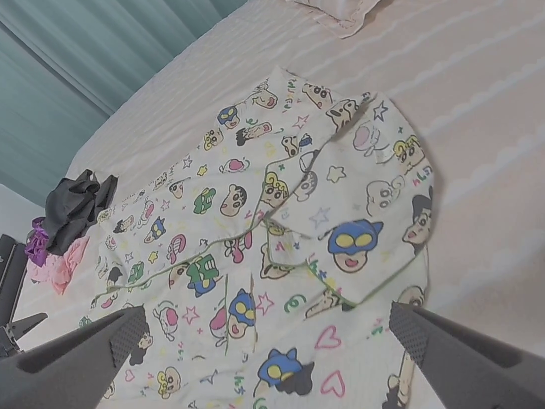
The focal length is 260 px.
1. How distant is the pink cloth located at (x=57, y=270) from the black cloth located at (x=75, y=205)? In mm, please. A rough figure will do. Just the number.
197
